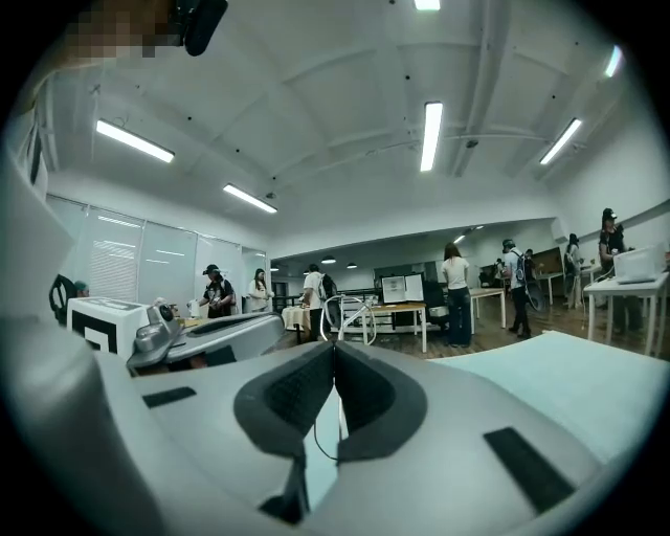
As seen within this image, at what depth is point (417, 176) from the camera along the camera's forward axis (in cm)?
313.3

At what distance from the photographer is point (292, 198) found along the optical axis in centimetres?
405.7

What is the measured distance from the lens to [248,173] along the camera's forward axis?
2.790 m

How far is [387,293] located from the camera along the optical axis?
8.332ft

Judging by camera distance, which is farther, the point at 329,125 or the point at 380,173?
the point at 380,173

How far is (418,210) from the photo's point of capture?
311.9 cm

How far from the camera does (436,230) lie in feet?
9.745

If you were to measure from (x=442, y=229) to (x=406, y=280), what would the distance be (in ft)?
5.323

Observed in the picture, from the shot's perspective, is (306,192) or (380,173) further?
(306,192)

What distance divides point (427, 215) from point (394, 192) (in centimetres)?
92.6

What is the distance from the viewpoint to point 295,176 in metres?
3.287

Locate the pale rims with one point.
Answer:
[351,315]

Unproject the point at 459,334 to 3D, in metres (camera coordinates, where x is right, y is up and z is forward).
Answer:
(1.884, -1.037, 1.915)

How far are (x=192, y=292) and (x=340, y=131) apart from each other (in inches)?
156.02

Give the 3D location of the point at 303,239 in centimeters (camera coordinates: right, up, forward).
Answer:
(-82.5, 70.9, 413.0)

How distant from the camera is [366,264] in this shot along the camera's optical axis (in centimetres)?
586.0

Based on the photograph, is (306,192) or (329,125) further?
(306,192)

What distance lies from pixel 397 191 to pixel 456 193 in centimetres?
135.0
